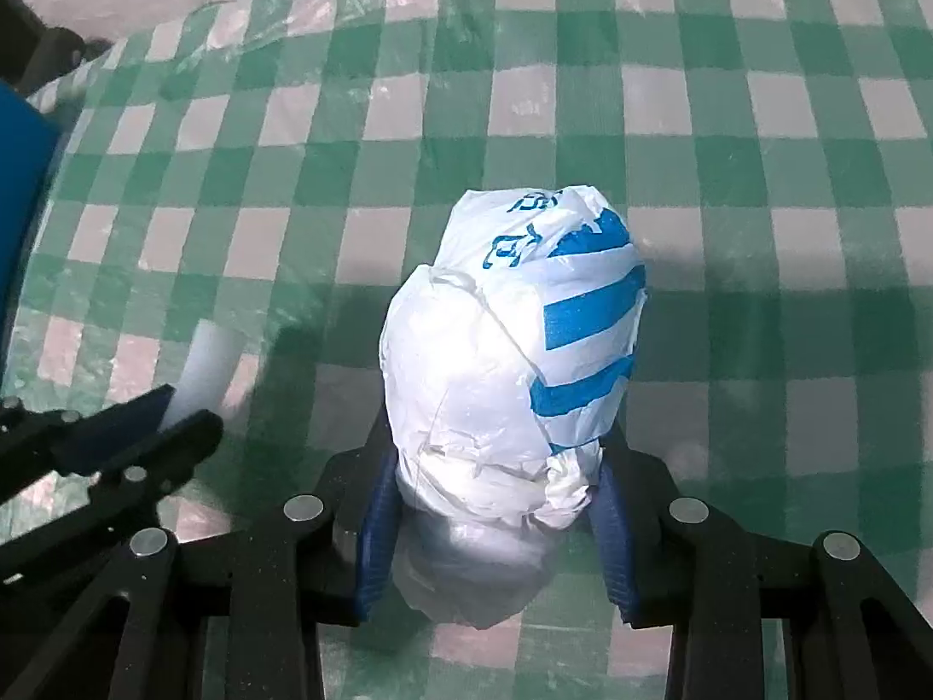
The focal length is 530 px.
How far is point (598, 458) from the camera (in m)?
0.09
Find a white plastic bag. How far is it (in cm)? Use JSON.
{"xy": [505, 344], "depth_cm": 8.4}
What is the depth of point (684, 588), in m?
0.06
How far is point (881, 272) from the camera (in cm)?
17.1
